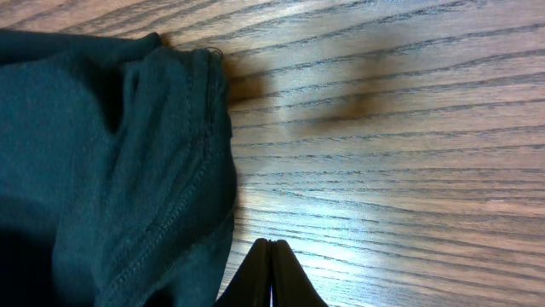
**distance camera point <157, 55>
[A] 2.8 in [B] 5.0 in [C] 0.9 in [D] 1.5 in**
B

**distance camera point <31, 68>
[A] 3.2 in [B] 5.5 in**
B

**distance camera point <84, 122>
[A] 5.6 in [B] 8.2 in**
A

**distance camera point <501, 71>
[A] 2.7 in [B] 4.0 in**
B

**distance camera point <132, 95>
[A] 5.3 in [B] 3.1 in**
A

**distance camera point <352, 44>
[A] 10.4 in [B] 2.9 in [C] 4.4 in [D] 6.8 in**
C

